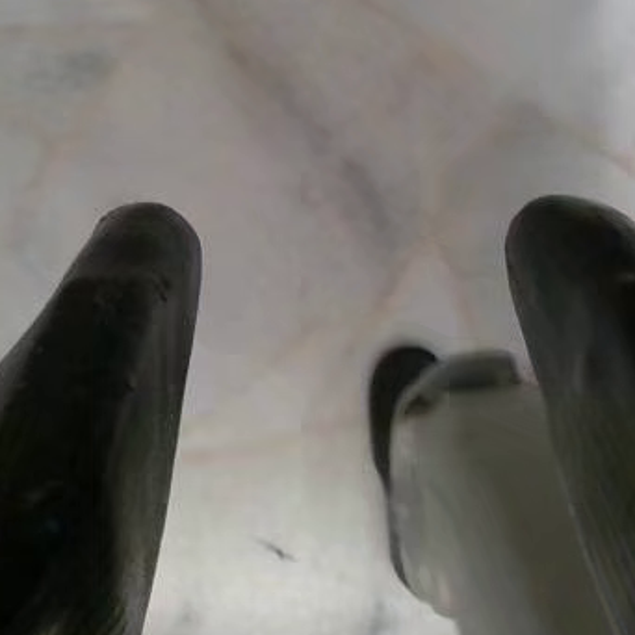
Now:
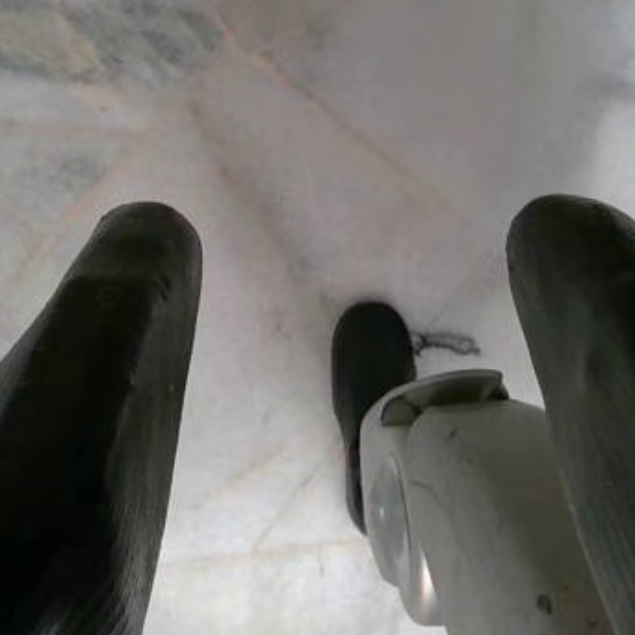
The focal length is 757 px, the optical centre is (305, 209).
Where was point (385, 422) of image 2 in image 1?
moved
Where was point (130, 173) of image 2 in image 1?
[139, 63]
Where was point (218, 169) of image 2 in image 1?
[226, 49]
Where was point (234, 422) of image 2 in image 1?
[270, 299]
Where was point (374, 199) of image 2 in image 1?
[386, 61]
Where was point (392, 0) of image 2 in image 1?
out of view
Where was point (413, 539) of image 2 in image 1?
moved
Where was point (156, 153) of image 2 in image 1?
[163, 40]
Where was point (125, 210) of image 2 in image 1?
on the gripper
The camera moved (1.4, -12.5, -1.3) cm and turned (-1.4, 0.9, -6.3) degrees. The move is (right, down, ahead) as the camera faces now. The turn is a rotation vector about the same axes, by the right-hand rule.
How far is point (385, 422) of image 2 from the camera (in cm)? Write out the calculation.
Match in image 1: it moved, so can't triangulate
Depth ≈ 37.6 cm
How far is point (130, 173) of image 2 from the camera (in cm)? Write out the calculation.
Match in image 1: (139, 63)
Lens distortion: small
With the camera's turn undone = (139, 63) rotated by (1.4, -0.9, 6.3) degrees = (144, 25)
Disparity in y = 25 - 173 = -148 px
Pixels from centre = 25 - 209 = -184 px
Depth = (focal length · move down - pixels from centre · move ahead) / disparity = (757 · (-12.5) - (-184) · (-1.3)) / (-148) = (-9462.5 - 239.2) / (-148) = -9701.7 / (-148) = 65.6 cm
